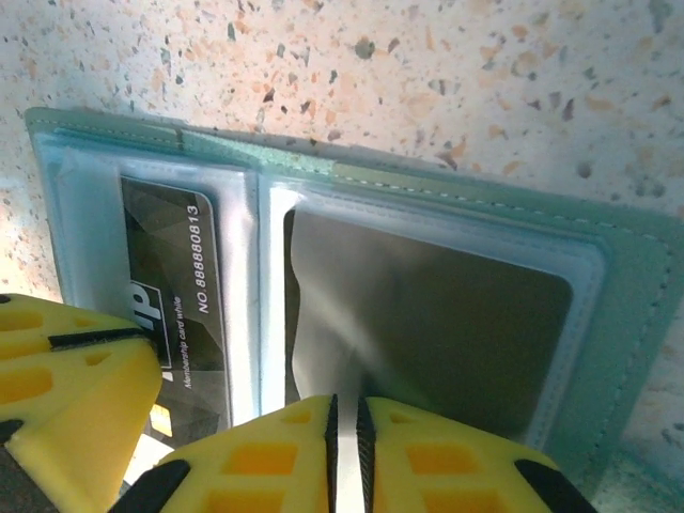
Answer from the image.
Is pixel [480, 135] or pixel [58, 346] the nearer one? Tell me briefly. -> It's pixel [480, 135].
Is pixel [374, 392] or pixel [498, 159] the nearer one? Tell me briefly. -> It's pixel [498, 159].
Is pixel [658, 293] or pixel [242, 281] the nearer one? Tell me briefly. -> It's pixel [658, 293].
